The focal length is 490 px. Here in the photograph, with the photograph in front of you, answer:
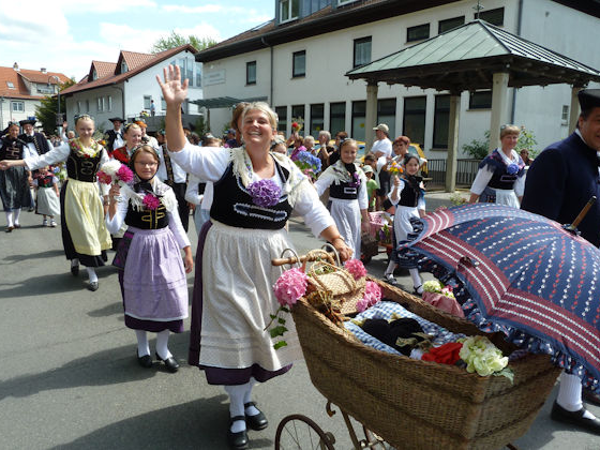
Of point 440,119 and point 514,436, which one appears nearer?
point 514,436

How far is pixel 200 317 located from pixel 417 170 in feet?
15.1

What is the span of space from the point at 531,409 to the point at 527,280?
63cm

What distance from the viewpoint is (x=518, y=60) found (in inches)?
483

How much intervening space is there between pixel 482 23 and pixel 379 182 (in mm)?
6615

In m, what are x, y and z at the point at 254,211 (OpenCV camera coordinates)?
(-0.28, -0.08, 3.04)

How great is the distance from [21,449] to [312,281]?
7.35ft

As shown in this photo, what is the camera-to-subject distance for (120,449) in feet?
10.3

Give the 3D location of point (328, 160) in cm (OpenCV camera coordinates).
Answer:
(63, -143, 1089)

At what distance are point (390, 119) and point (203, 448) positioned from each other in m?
21.2

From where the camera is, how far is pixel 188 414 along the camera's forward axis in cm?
355

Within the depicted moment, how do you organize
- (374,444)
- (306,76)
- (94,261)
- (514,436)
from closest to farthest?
(514,436)
(374,444)
(94,261)
(306,76)

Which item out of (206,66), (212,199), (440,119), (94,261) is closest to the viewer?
(212,199)

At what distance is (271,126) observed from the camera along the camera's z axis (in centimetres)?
314

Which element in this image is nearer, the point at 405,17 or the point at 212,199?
the point at 212,199

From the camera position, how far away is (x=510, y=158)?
263 inches

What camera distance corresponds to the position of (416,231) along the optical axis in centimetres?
226

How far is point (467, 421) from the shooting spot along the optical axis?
181 centimetres

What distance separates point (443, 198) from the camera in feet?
49.2

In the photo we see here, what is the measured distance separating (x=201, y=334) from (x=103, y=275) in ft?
15.6

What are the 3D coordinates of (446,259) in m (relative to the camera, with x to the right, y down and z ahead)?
(0.59, 0.14, 2.00)

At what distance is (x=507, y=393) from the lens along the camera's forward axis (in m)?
1.87

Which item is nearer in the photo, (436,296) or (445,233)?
(445,233)
